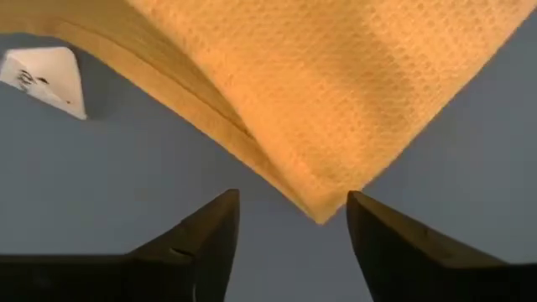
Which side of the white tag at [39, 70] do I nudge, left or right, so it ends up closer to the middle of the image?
left
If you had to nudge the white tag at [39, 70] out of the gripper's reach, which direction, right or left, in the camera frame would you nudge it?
left
